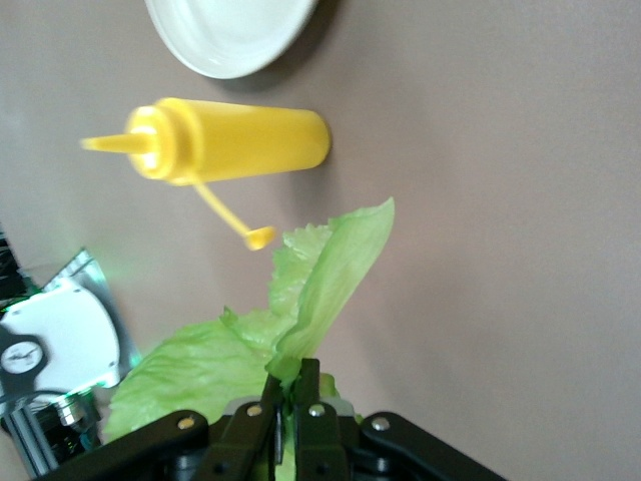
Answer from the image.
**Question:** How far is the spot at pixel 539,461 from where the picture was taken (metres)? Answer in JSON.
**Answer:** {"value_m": 0.286}

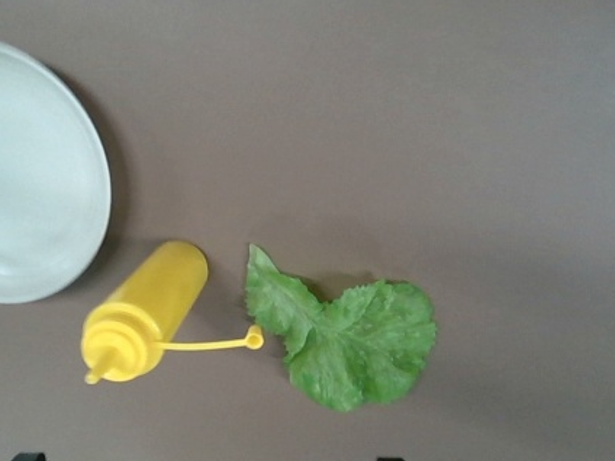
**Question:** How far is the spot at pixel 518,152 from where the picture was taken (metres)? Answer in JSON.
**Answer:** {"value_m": 0.413}

